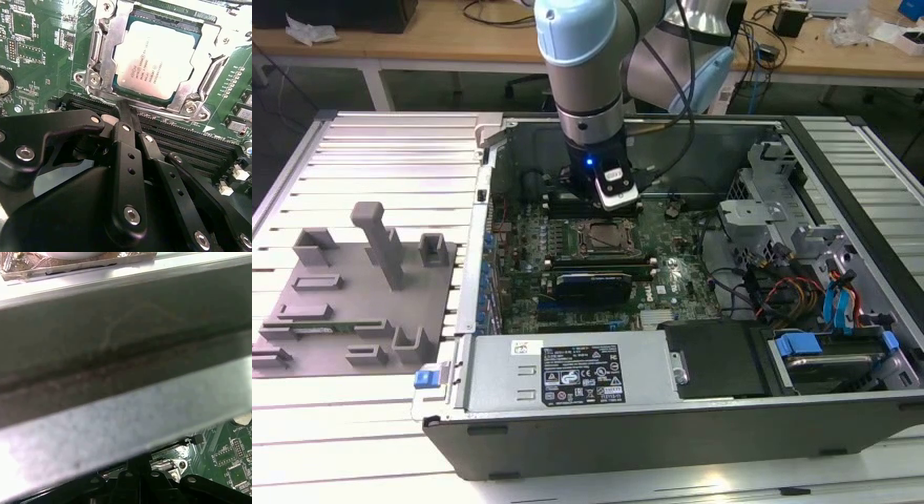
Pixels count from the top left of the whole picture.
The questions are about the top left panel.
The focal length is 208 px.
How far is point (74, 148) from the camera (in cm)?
10.7
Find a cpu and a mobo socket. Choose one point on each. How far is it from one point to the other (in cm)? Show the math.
Cpu: at (155, 63), depth ≈ 13.0 cm
Mobo socket: at (101, 73), depth ≈ 14.4 cm
Offset across the image ≈ 3.5 cm
Depth offset = 14.4 - 13.0 = 1.4 cm
Distance = √(offset across the image² + depth offset²) = √(3.5² + 1.4²) = 3.8 cm
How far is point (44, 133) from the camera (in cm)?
8.3
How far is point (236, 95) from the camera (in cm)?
13.8
